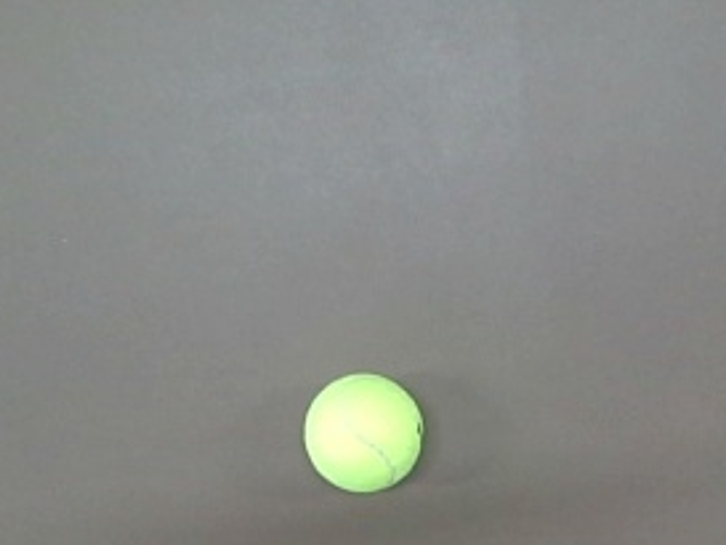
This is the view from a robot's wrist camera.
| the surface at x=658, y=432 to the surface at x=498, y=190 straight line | 168 mm |
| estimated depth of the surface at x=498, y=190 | 586 mm |
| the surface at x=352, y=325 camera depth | 594 mm |
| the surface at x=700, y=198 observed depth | 579 mm |
